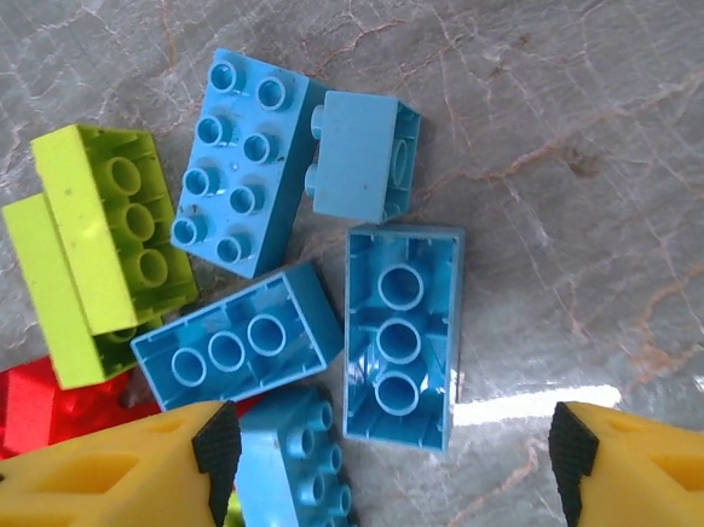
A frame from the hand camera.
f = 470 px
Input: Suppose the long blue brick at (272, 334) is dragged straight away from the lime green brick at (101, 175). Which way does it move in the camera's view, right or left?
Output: Right
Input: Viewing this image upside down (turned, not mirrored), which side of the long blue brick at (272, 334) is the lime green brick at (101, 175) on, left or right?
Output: Right
